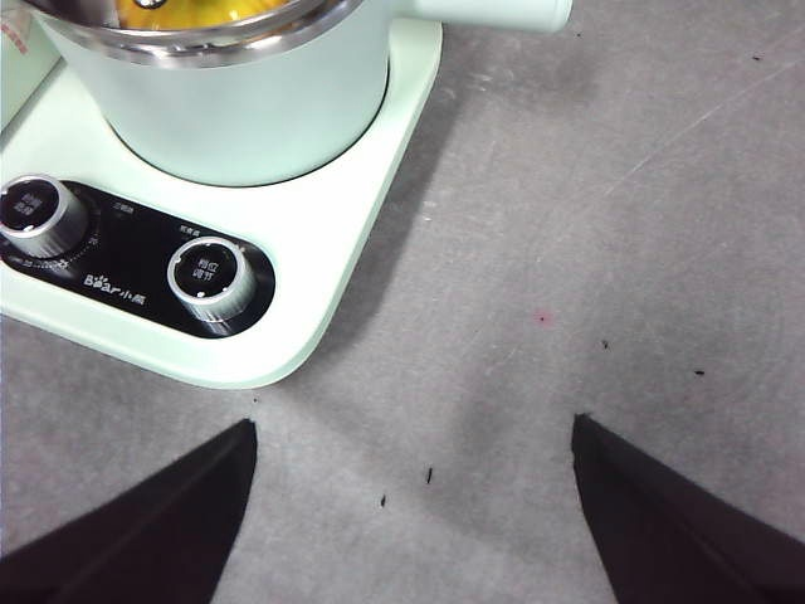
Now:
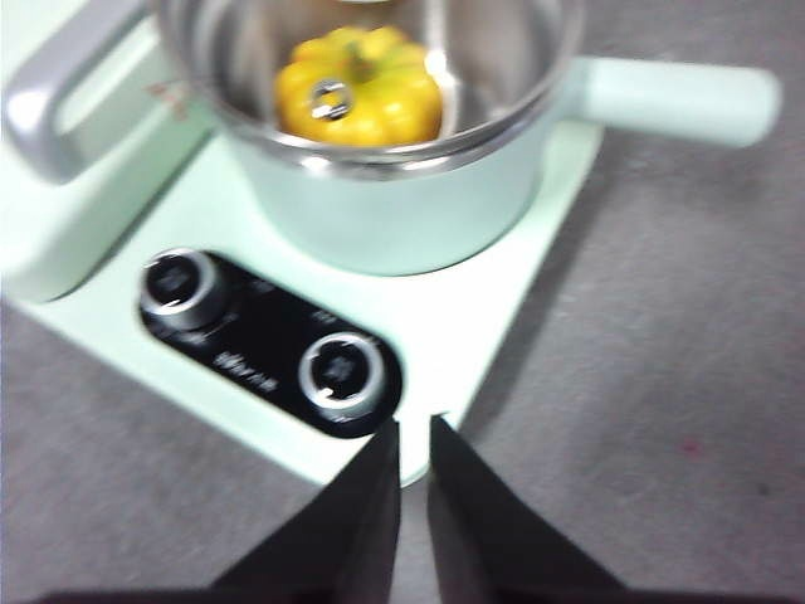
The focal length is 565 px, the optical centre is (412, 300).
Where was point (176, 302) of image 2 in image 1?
[32, 227]
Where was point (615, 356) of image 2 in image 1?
[475, 250]
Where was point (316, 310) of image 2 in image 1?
[177, 224]
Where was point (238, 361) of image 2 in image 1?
[103, 282]
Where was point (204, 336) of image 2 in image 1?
[67, 262]
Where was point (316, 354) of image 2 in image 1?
[181, 258]
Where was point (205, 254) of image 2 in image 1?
[59, 184]
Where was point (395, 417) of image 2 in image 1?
[267, 313]
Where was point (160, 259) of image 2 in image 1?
[11, 188]
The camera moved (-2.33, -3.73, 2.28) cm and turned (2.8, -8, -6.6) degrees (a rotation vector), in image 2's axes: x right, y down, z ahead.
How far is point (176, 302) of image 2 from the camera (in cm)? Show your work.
In image 1: (32, 227)
Lens distortion: small
Without the rotation = (32, 227) rotated by (-2.8, 8, 6.6) degrees = (147, 224)
Shift in y = 224 - 302 = -78 px
Pixels from centre = 224 - 300 = -76 px
Depth = (focal length * move down - pixels from centre * move ahead) / shift = (565 * (-3.73) - (-76) * 2.28) / (-78) = (-2107.45 - (-173.28)) / (-78) = -1934.17 / (-78) = 24.8 cm
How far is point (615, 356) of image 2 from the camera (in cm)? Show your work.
In image 1: (475, 250)
Lens distortion: small
Without the rotation = (475, 250) rotated by (-2.8, 8, 6.6) degrees = (560, 289)
Shift in y = 289 - 356 = -67 px
Pixels from centre = 289 - 300 = -11 px
Depth = (focal length * move down - pixels from centre * move ahead) / shift = (565 * (-3.73) - (-11) * 2.28) / (-67) = (-2107.45 - (-25.08)) / (-67) = -2082.37 / (-67) = 31.1 cm
